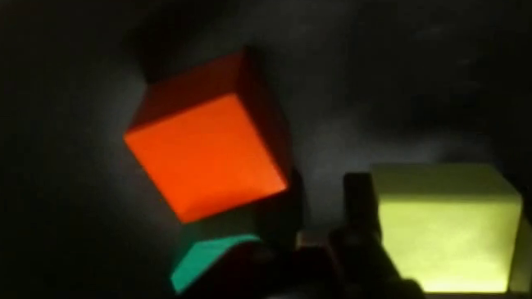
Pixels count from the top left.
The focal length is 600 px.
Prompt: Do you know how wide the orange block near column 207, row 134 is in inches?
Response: Approx. 1.6 inches

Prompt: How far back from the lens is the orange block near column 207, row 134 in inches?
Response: Approx. 6.2 inches

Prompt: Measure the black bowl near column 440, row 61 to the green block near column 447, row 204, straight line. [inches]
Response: Approx. 1.8 inches

